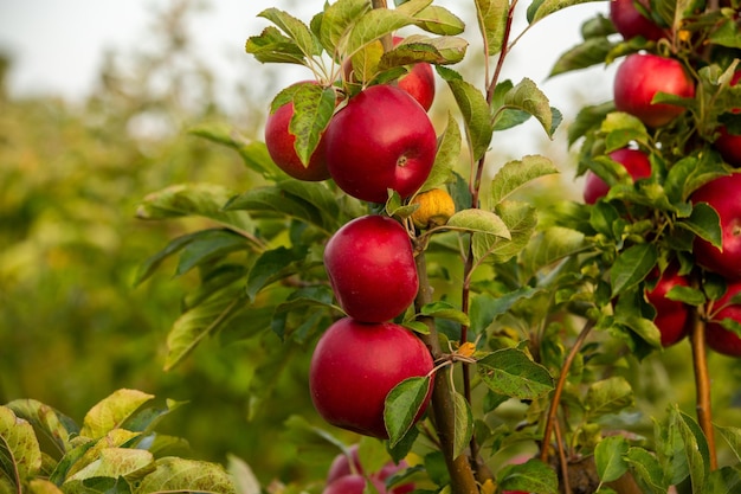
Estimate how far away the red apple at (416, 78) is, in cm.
133.5
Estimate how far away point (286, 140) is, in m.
1.33
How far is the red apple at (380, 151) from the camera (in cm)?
124.4
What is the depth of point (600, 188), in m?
1.48
